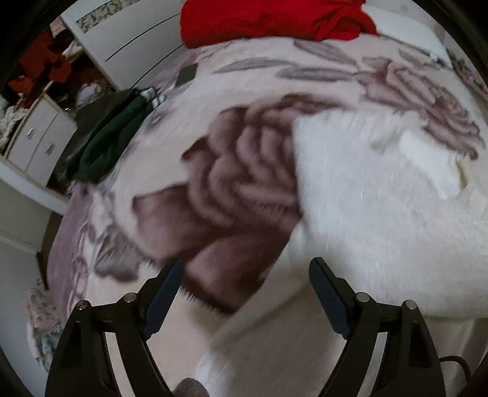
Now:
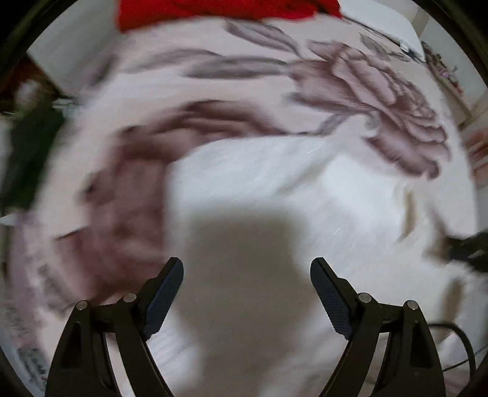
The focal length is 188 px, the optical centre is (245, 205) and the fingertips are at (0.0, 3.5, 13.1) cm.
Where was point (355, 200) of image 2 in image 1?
[424, 162]
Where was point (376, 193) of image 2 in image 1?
[436, 160]
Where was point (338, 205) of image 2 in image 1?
[414, 164]
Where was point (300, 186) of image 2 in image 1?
[388, 148]
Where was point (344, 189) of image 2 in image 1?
[415, 154]
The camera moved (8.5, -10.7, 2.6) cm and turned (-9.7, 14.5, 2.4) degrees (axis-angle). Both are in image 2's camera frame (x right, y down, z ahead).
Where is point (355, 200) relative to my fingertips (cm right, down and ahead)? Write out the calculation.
In image 1: (424, 162)
Lens distortion: too large to triangulate
Depth by eye ≈ 21.2 cm
Right of the camera ≈ 14.1 cm
Down from the camera ≈ -0.6 cm
Offset = (right, down, depth) - fingertips = (14.1, -0.6, 21.2) - (0.0, 3.5, 13.1) = (14.1, -4.1, 8.1) cm
Between the fingers? no
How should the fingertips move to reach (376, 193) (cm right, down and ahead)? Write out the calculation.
In image 1: (436, 160)
Lens distortion: too large to triangulate
Depth by eye ≈ 21.6 cm
Right of the camera ≈ 18.3 cm
Down from the camera ≈ -1.7 cm
Offset = (right, down, depth) - fingertips = (18.3, -1.7, 21.6) - (0.0, 3.5, 13.1) = (18.3, -5.2, 8.5) cm
Between the fingers? no
